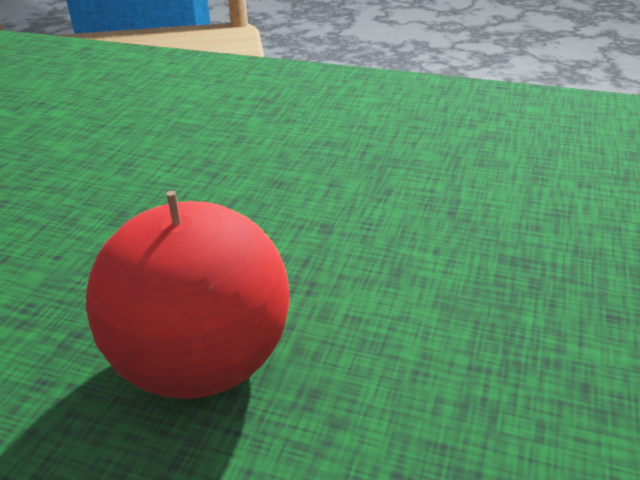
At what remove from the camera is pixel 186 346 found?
0.575ft

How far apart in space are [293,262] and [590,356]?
11.5 centimetres

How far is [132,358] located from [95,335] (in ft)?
0.053

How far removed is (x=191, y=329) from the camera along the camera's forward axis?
174mm

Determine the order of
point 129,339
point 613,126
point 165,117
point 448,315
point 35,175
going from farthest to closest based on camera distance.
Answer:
point 165,117 > point 613,126 > point 35,175 > point 448,315 > point 129,339

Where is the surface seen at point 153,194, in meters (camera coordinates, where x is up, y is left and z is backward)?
(0.022, 0.079, -0.308)

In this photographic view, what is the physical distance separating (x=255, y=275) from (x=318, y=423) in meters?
0.051

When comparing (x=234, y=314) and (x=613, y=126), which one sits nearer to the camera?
(x=234, y=314)

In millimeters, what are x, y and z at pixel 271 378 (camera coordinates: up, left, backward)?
(-45, 16, -213)

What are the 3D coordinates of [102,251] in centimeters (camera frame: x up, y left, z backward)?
(-0.3, 6.4, -19.1)

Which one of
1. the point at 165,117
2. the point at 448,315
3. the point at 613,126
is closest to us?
the point at 448,315

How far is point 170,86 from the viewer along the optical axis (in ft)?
1.353

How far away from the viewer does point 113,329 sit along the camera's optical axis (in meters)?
0.178

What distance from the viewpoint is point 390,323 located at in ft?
0.764

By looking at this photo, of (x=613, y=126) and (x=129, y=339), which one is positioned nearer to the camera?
(x=129, y=339)

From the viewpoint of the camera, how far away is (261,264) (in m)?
0.187

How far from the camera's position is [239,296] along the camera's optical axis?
179 millimetres

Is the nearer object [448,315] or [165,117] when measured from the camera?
[448,315]

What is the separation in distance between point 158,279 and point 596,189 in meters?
0.217

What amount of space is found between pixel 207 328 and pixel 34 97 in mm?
294

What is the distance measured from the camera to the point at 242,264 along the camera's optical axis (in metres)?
0.182

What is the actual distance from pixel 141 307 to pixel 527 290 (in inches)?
5.72

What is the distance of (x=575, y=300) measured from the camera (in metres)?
0.240
